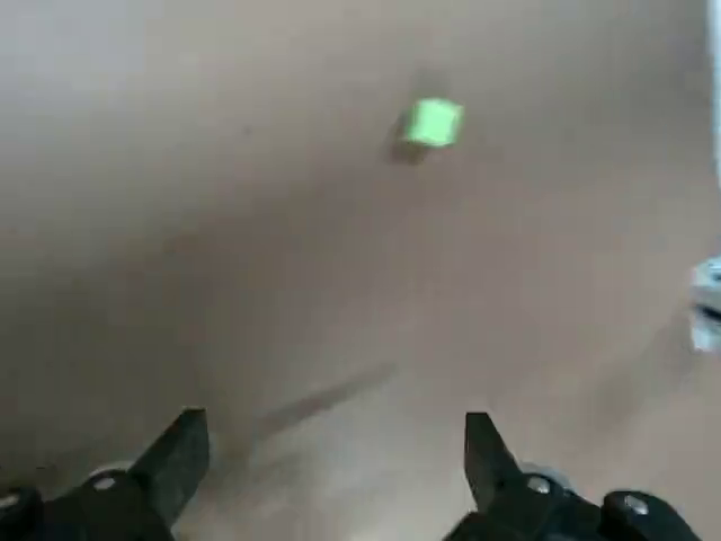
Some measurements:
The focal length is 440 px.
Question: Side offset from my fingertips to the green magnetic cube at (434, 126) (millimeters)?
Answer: right: 44 millimeters

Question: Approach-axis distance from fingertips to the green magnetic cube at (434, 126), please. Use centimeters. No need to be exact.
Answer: approximately 9 centimeters

